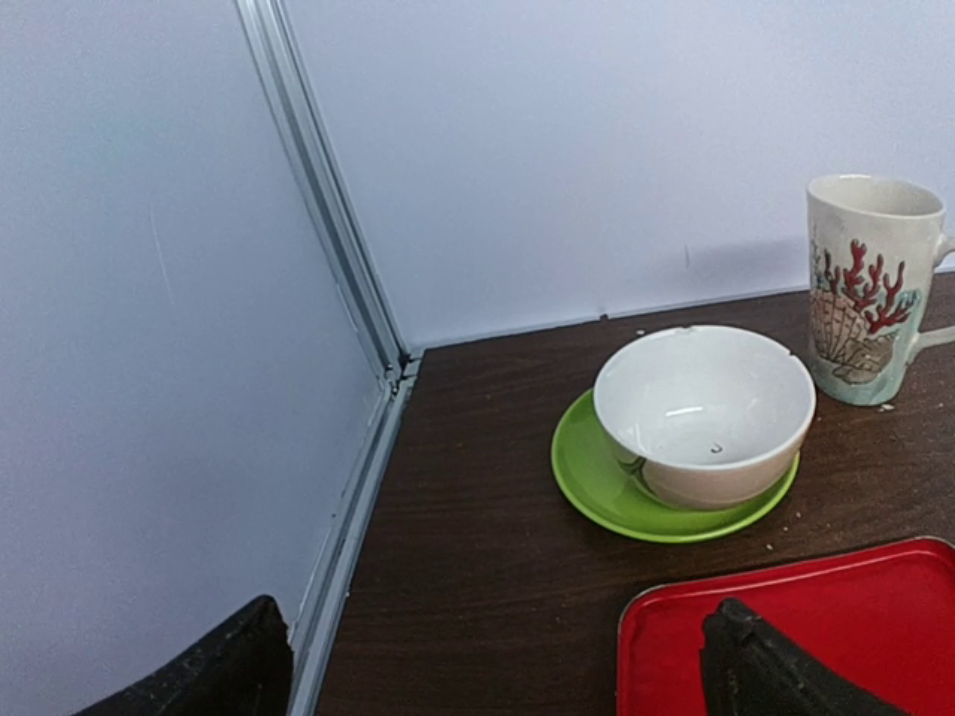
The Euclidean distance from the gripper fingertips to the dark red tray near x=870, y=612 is 0.21 meters.
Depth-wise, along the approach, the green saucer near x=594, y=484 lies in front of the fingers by 0.17 meters.
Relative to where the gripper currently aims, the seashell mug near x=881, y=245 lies 0.21 meters right and 0.06 meters up.
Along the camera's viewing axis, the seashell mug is 0.21 meters out.
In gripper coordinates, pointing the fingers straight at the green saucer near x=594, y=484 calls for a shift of 0.06 meters right and 0.09 meters down.
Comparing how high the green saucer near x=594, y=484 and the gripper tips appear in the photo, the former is higher.
